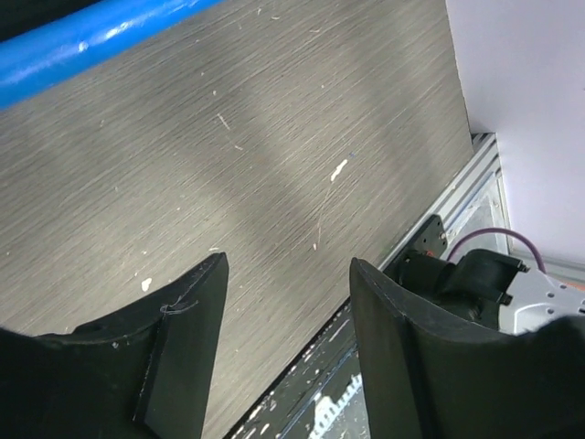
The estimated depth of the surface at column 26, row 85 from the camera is 13.0cm.
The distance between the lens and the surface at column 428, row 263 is 47.8cm.
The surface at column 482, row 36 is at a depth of 53.6cm.
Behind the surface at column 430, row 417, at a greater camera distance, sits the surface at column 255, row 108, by 26.0cm.
